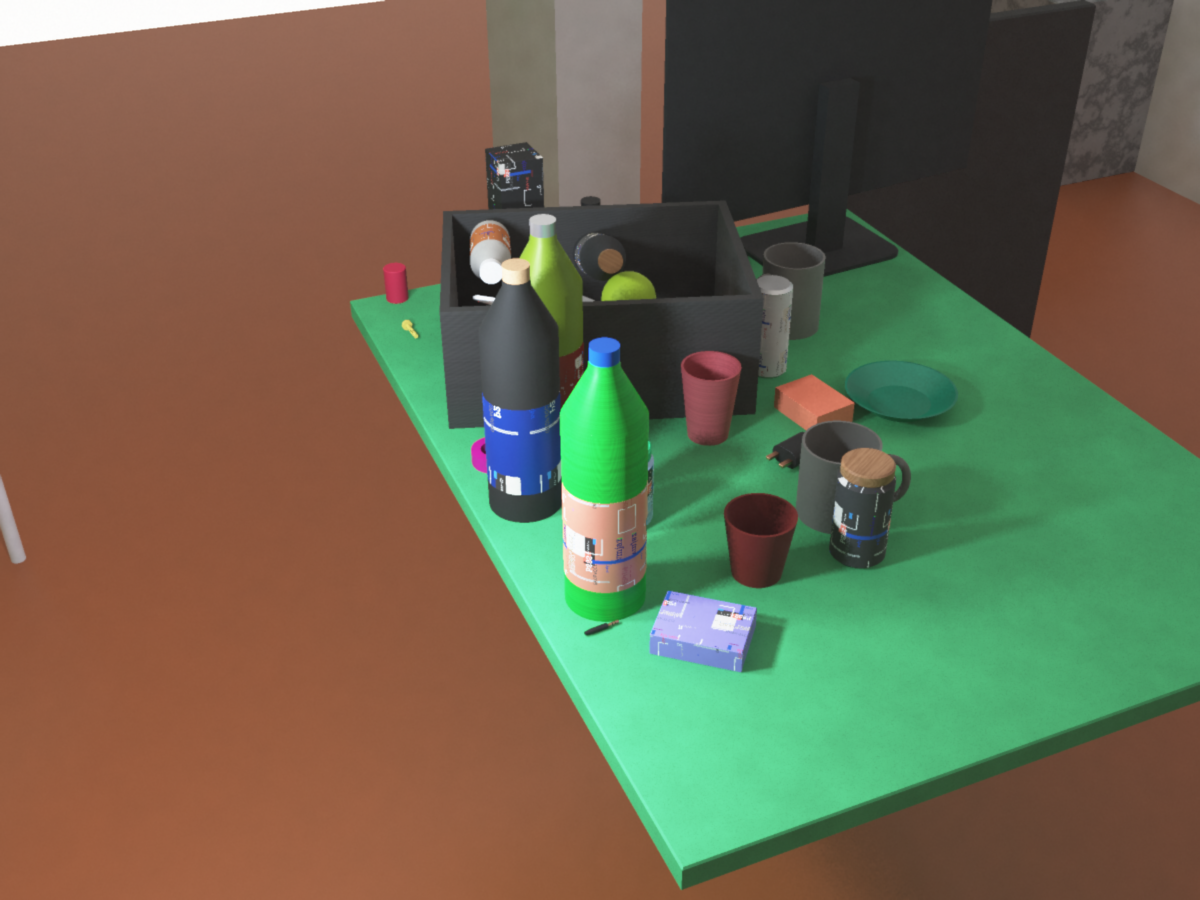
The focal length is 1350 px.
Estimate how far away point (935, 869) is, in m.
2.04
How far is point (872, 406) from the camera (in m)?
1.77
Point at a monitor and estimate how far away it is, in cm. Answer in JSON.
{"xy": [816, 109], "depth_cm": 202.2}
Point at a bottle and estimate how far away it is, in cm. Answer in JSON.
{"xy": [489, 250], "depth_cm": 177.5}
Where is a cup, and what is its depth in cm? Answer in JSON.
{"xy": [709, 395], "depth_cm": 165.2}
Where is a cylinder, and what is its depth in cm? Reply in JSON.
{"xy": [396, 283], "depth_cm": 200.5}
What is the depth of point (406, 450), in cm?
298.1
